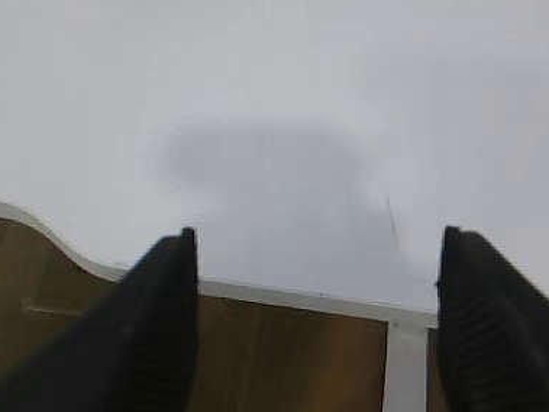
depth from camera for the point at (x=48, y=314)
about 121.0 cm

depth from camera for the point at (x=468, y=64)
about 41.4 cm

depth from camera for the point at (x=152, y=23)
about 41.4 cm

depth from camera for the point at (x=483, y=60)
about 41.7 cm

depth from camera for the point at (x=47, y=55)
about 39.7 cm

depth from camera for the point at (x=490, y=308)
about 9.3 cm

